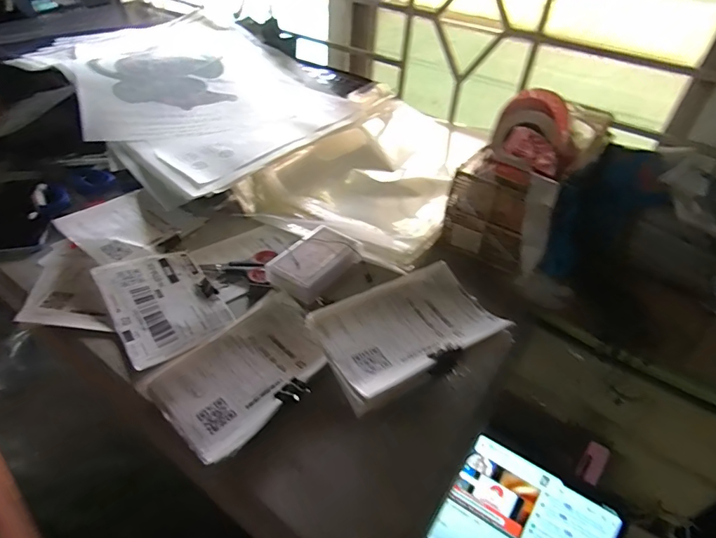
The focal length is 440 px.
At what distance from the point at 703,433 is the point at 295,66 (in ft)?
2.945

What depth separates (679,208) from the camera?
1.605 ft

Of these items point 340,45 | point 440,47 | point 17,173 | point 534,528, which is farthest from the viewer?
point 340,45

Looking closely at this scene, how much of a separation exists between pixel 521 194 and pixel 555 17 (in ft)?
2.311

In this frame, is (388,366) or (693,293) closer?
(388,366)

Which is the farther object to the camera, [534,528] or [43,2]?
[43,2]

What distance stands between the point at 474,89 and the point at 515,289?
426mm

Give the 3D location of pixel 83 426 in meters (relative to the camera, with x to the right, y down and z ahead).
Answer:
(-0.313, 0.179, 0.511)

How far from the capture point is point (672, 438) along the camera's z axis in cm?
56.9

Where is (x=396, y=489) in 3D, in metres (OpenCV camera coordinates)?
(0.029, 0.165, 0.339)

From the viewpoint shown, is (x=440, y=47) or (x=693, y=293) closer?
(x=693, y=293)

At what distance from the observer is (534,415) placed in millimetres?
690

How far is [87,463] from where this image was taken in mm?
514

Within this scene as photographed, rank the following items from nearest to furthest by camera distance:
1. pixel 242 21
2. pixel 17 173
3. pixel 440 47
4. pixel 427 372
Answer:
pixel 427 372, pixel 17 173, pixel 440 47, pixel 242 21

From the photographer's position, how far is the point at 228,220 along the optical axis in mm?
595

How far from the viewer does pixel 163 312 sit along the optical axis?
0.463 metres

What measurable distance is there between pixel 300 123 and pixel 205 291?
0.371 m

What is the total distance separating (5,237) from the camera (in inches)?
20.95

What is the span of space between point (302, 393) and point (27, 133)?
2.131ft

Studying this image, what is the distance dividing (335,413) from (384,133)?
2.165 ft

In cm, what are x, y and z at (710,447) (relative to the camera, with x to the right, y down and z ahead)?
(42.1, 21.2, 54.0)

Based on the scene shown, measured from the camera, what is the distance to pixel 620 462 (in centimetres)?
64.4

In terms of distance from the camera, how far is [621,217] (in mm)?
500
